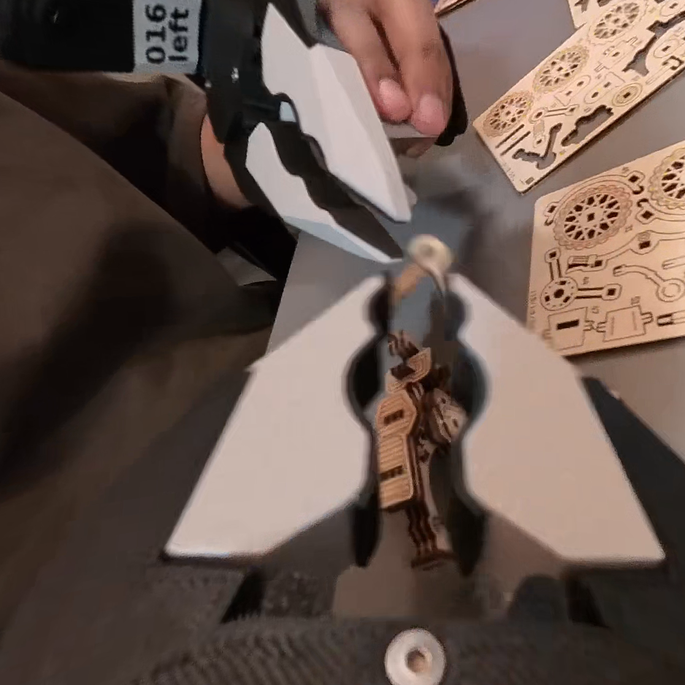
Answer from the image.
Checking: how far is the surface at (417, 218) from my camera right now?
11.8 inches
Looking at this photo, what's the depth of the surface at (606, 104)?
8.6 inches
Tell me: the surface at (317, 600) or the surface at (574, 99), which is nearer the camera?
The surface at (317, 600)
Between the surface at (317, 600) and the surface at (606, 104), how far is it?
10.0 inches
